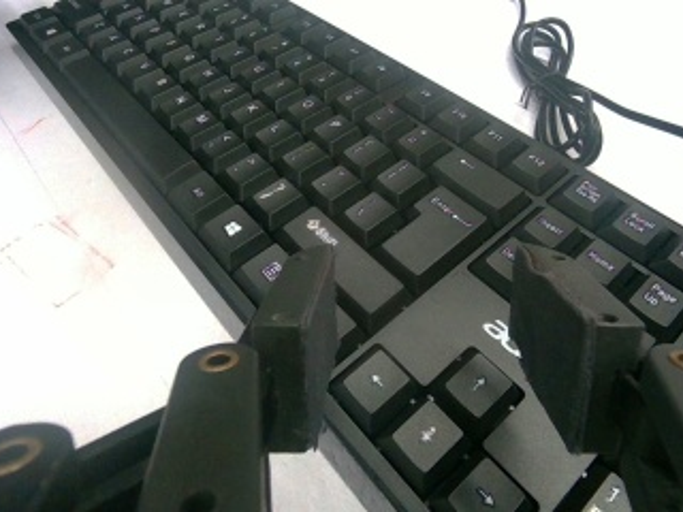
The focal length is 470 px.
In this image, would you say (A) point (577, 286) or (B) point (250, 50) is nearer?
(A) point (577, 286)

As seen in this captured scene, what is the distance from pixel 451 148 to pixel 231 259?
9.0 centimetres

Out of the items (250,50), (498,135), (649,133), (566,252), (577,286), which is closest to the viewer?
(577,286)

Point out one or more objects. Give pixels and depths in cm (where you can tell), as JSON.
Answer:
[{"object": "coiled cable", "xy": [560, 97]}, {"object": "keyboard", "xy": [252, 105], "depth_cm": 19.9}, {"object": "arrow keys", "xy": [378, 382], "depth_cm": 12.2}]

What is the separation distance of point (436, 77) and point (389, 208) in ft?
0.389

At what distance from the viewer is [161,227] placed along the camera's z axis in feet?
0.613

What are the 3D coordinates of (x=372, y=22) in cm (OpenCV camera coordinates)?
(1.9, -14.1, 27.8)

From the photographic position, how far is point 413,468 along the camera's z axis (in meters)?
0.110

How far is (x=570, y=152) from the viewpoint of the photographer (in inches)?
7.39

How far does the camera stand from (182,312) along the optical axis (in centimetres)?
16.5

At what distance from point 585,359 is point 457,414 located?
56mm

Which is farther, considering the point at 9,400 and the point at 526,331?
the point at 9,400

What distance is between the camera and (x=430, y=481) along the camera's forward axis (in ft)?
0.357

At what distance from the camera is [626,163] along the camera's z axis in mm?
192

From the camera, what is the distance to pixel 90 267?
0.181 m

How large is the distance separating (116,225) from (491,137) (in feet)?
0.497

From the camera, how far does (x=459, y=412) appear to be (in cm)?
11.7

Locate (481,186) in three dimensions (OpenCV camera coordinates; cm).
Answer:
(4.9, -2.4, 15.8)
